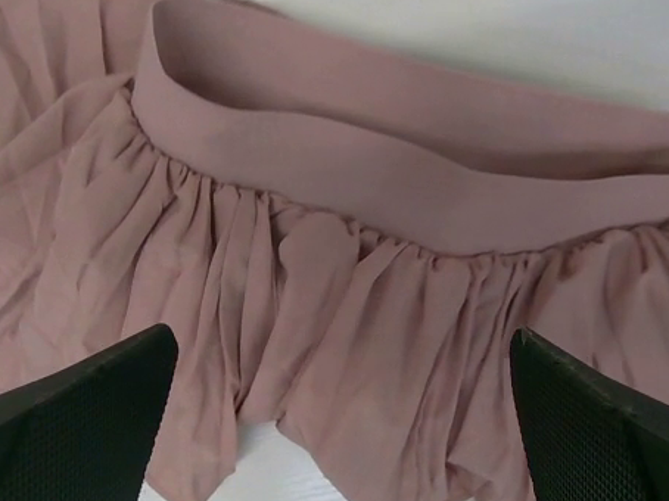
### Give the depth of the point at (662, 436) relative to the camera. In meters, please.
0.075

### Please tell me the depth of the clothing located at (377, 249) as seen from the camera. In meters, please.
0.234

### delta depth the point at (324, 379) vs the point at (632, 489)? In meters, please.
0.162

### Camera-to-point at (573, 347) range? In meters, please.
0.242

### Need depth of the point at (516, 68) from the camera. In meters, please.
0.293

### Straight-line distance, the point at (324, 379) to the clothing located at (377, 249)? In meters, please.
0.058

